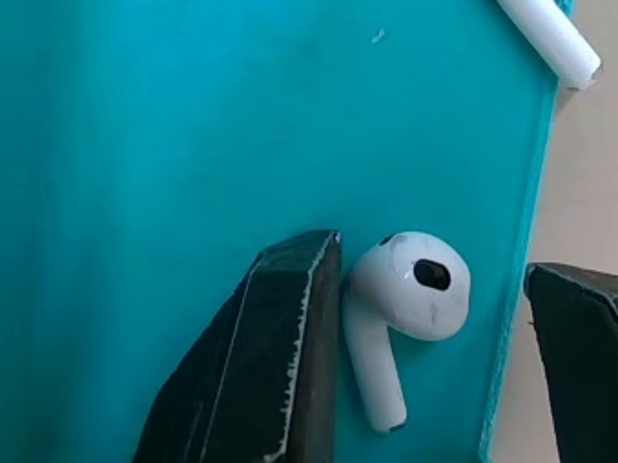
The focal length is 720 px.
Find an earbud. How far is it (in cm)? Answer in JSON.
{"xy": [405, 310], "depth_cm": 9.6}
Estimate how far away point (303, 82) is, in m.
0.098
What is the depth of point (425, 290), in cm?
9.6
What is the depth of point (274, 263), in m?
0.090
